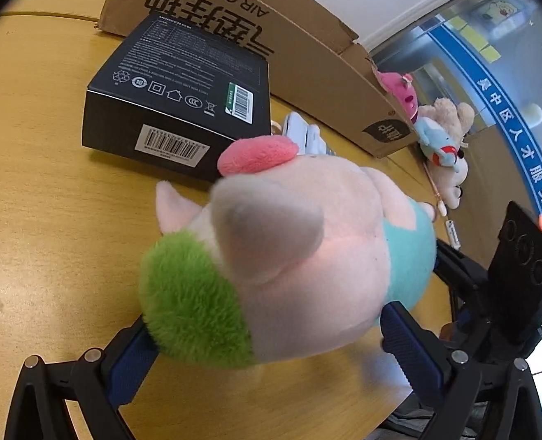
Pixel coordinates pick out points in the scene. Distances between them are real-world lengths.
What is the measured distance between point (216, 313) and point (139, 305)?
57 millimetres

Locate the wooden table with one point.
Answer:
[28, 197]

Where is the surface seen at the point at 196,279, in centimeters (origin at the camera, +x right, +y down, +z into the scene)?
(-2.4, 1.9, 7.6)

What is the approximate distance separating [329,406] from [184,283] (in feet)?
0.54

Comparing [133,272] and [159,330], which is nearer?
[159,330]

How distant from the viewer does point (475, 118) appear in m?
0.63

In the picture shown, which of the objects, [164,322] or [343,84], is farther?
[343,84]

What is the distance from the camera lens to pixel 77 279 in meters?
0.09

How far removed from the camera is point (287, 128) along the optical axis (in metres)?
0.19

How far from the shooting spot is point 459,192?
627mm

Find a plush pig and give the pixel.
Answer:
(308, 255)

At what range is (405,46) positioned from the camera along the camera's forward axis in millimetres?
860

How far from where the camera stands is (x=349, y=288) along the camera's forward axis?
3.34 inches

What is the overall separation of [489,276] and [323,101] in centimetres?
25.1

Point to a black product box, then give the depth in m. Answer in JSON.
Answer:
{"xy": [176, 107], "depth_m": 0.101}

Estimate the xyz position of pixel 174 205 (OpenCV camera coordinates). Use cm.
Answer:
(-5.4, -0.8, 13.4)

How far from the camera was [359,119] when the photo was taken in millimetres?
288

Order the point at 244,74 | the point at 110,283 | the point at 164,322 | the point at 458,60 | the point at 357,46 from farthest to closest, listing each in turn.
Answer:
the point at 458,60
the point at 357,46
the point at 244,74
the point at 110,283
the point at 164,322

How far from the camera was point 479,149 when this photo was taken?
2.062 ft

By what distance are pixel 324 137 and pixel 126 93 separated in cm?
24.4
